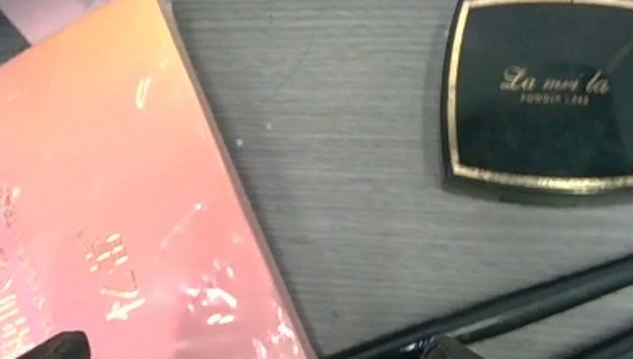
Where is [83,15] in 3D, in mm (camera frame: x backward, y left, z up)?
(-258, 85, 59)

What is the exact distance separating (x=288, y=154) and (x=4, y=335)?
0.375ft

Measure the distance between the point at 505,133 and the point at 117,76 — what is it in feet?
0.415

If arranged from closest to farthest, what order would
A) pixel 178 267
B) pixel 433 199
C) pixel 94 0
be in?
pixel 178 267, pixel 433 199, pixel 94 0

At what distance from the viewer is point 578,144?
0.723 feet

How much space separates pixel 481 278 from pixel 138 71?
0.431 ft

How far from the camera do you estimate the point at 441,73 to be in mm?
251

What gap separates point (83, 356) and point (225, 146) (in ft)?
0.340

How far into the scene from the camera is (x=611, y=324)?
22.1 centimetres

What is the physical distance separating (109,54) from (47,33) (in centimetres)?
3.7

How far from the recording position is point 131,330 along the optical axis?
0.696 ft

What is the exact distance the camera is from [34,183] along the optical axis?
0.231 m

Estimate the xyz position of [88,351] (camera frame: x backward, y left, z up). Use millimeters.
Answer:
(-144, 49, -37)

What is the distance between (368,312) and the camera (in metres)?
0.230

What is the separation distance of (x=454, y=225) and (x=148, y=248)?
0.329 ft

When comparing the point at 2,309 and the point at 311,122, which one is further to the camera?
the point at 311,122

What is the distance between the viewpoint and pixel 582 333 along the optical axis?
0.221 meters

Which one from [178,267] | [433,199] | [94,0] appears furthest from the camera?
[94,0]

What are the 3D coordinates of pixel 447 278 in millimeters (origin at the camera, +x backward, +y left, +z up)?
(-230, -43, -33)

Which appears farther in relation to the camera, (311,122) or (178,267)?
(311,122)

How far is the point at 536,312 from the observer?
0.218 meters

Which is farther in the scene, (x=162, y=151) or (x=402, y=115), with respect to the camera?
(x=402, y=115)

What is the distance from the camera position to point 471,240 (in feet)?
0.766
